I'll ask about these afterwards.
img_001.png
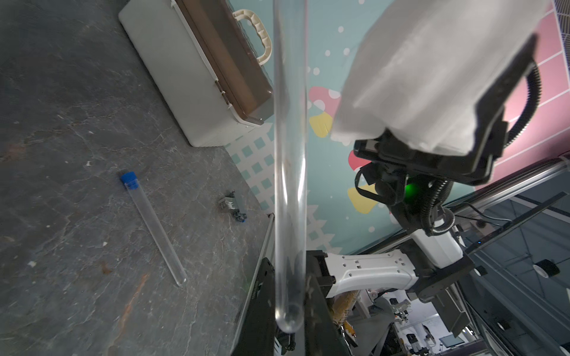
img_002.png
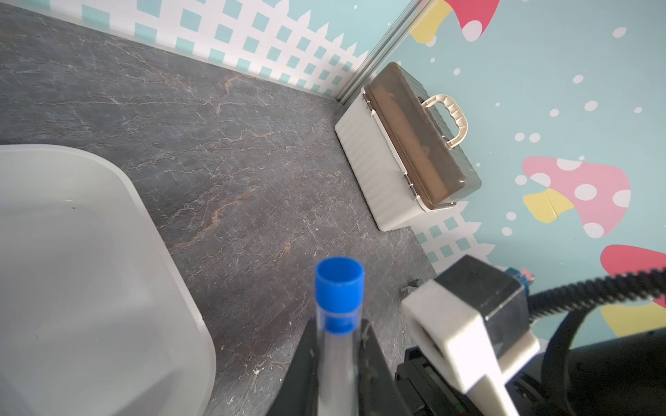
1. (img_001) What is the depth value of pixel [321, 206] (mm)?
673
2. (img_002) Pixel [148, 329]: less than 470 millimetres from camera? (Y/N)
Y
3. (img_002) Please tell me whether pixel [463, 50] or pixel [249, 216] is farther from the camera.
pixel [463, 50]
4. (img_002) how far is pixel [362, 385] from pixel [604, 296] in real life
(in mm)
108
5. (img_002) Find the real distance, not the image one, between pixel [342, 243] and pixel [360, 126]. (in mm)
278
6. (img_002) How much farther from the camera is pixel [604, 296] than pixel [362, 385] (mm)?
29
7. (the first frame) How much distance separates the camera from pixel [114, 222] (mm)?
231
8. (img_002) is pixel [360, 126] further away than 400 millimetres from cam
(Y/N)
Y
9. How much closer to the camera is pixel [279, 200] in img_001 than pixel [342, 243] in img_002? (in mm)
377
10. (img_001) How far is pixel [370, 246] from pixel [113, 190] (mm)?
714
